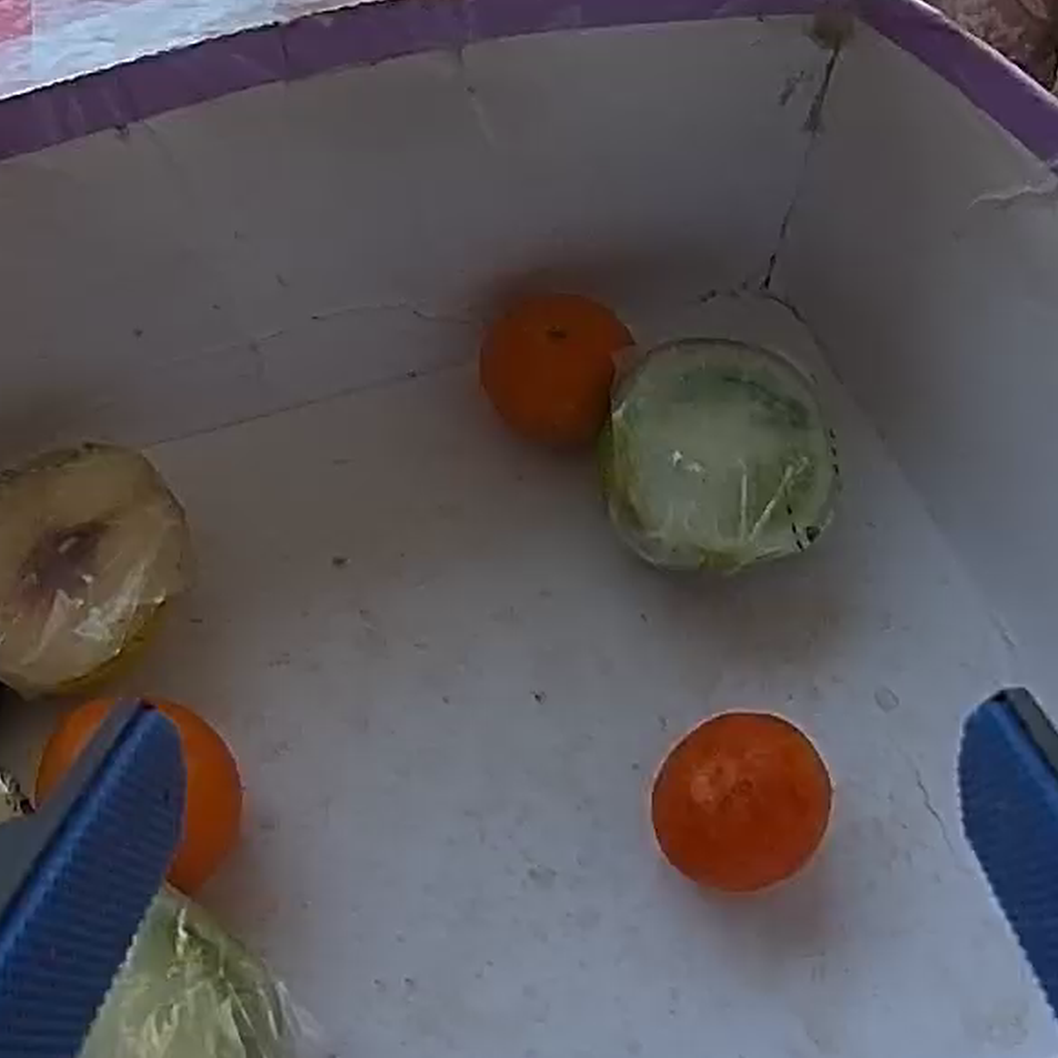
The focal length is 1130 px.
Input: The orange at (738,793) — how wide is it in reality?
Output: 3.7 cm.
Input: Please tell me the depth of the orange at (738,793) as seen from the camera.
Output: 21.6 cm.
